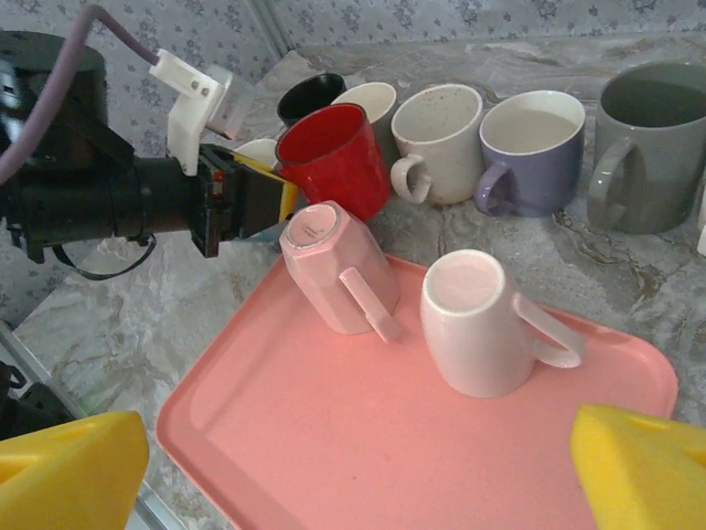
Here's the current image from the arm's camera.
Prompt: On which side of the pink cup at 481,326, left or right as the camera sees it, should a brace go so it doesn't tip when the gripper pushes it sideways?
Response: right

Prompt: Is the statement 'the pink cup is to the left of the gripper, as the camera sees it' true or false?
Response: false

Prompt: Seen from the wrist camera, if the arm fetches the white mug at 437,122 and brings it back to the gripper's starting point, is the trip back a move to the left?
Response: yes

